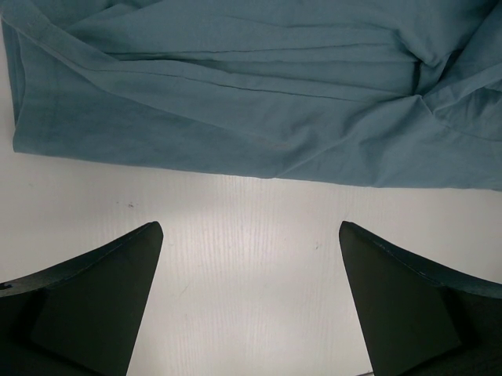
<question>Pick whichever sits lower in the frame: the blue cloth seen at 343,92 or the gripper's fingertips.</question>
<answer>the gripper's fingertips</answer>
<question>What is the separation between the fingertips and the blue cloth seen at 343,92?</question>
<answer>approximately 228 mm</answer>
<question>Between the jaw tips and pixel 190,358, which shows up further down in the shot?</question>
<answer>pixel 190,358</answer>
